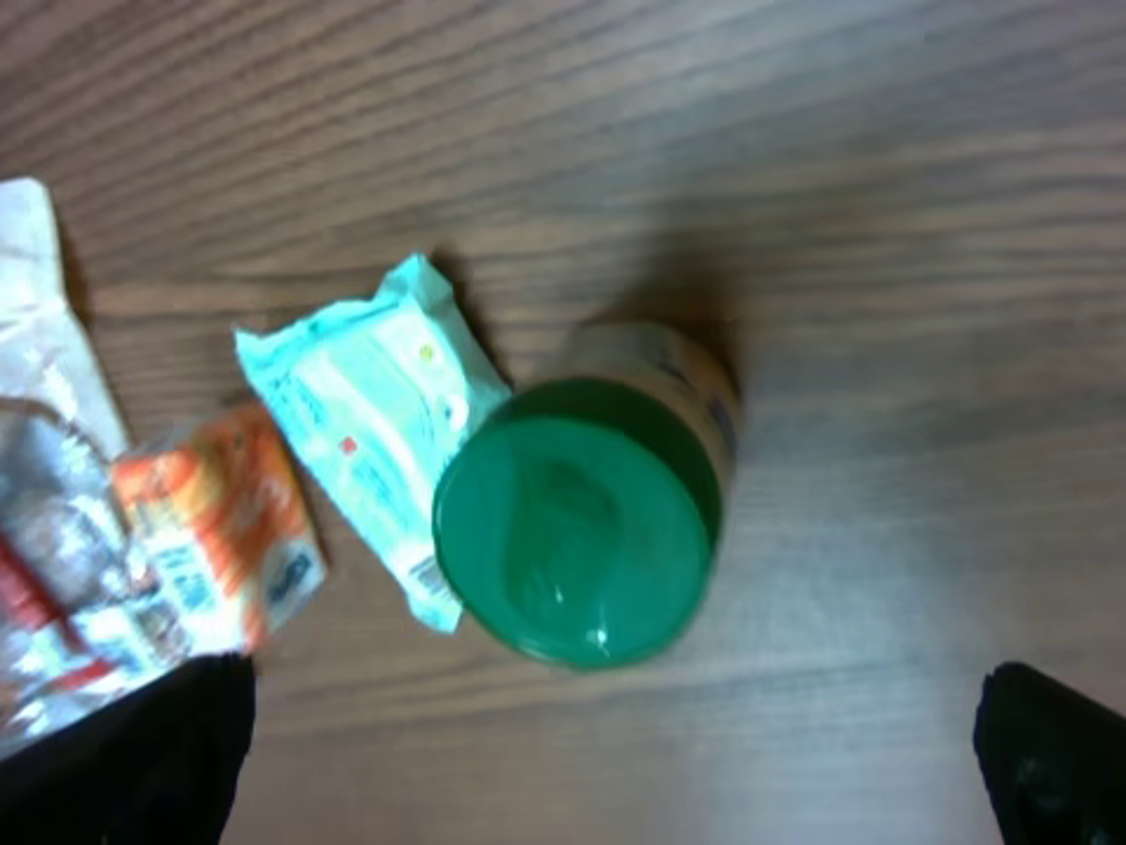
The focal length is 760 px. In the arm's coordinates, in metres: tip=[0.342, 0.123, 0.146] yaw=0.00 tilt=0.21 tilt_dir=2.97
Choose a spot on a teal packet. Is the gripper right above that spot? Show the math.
Teal packet: at (376, 383)
Where the gripper would land: (693, 441)
Gap right in the image ≈ -0.101 m
Gap up in the image ≈ -0.010 m (measured in the arm's xy plane; from this camera angle, the point appears above the landing spot)
Image right, in the arm's axes = (cos(yaw), sin(yaw)) = (cos(0.00), sin(0.00)) = (1.000, 0.000)
Image up, in the arm's axes = (-sin(yaw), cos(yaw)) = (0.000, 1.000)
Move = gap right * image right + gap up * image up = -0.101 * (1.000, 0.000) + (-0.010) * (0.000, 1.000) = (-0.101, -0.010) m
Goal = tip + move = (0.342, 0.123) + (-0.101, -0.010) = (0.241, 0.113) m
Length of the move = sqrt((-0.101)^2 + (-0.010)^2) = 0.101 m
Lined up (within 0.02 m)? 0.101 >= 0.02, so no
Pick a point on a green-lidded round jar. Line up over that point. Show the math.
Green-lidded round jar: at (585, 482)
Where the gripper would land: (693, 441)
Gap right in the image ≈ -0.022 m
Gap up in the image ≈ -0.007 m
Image right, in the arm's axes = (cos(yaw), sin(yaw)) = (cos(0.00), sin(0.00)) = (1.000, 0.000)
Image up, in the arm's axes = (-sin(yaw), cos(yaw)) = (0.000, 1.000)
Move = gap right * image right + gap up * image up = -0.022 * (1.000, 0.000) + (-0.007) * (0.000, 1.000) = (-0.022, -0.007) m
Goal = tip + move = (0.342, 0.123) + (-0.022, -0.007) = (0.320, 0.116) m
Length of the move = sqrt((-0.022)^2 + (-0.007)^2) = 0.023 m
Lined up before the move (within 0.02 m)? 0.023 >= 0.02, so no
